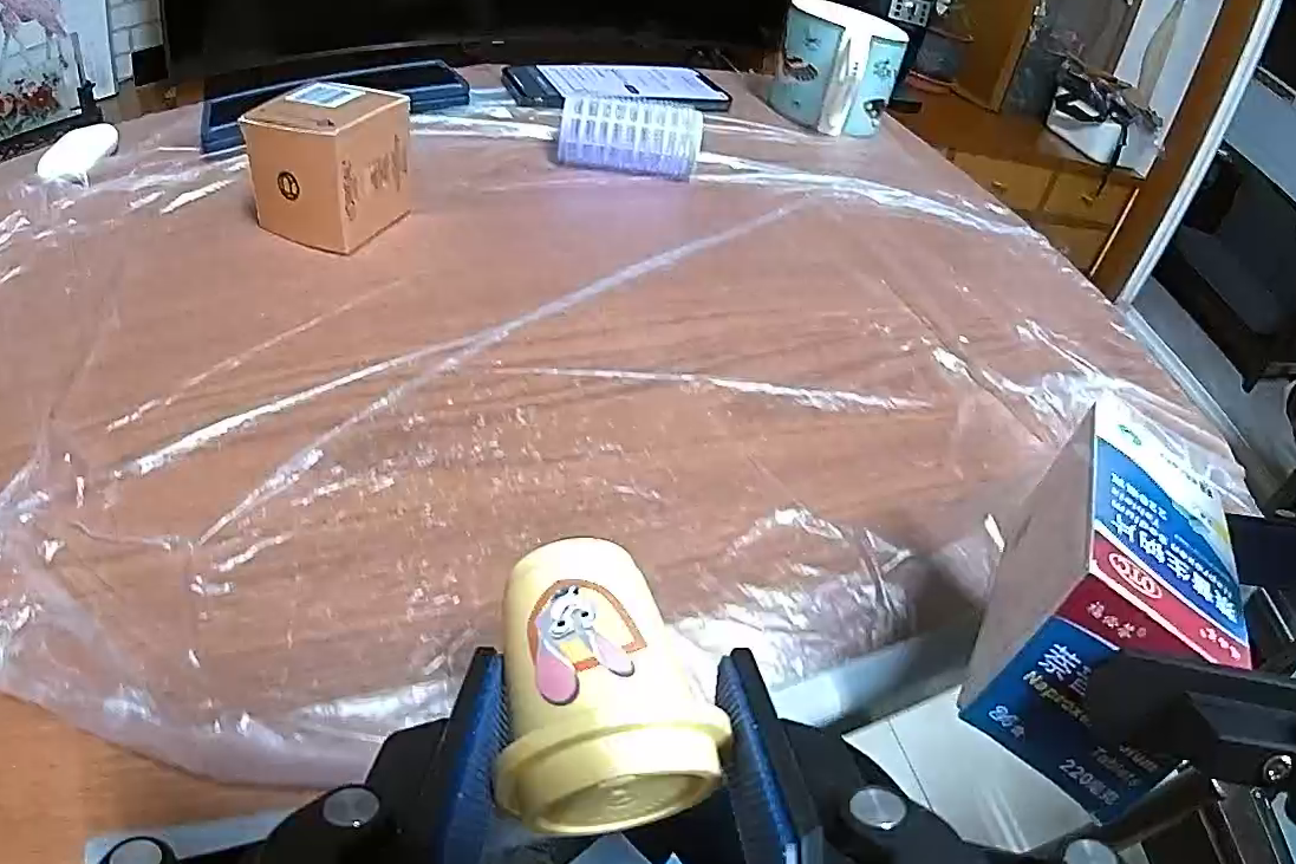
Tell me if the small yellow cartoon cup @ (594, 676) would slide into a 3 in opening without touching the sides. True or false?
True.
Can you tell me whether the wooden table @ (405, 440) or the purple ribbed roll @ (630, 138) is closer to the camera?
The wooden table is closer to the camera.
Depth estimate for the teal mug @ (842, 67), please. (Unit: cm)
The teal mug @ (842, 67) sits about 39.1 cm away.
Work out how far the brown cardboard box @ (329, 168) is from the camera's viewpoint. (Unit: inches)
9.7 in from the camera.
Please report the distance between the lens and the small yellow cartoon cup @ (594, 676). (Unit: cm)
Close to 9.9 cm.
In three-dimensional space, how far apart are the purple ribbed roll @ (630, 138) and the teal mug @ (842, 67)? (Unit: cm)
Estimated: 18.1 cm.
